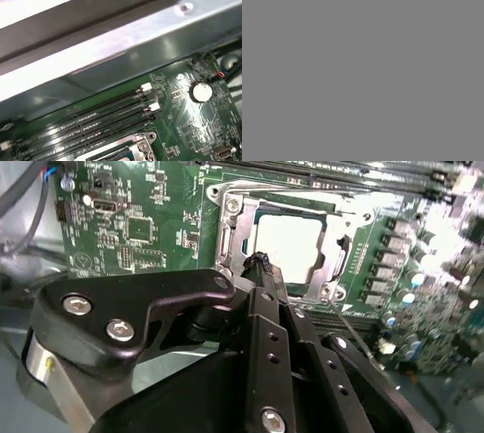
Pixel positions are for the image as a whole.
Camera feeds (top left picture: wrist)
Check whether the coin battery at (201, 92) measures more than 0.01 metres from side to side. yes
